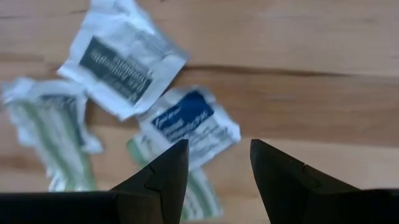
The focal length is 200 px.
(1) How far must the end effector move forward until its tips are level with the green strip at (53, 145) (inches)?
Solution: Looks like 1 in.
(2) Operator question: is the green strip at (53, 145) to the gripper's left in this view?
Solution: Yes.
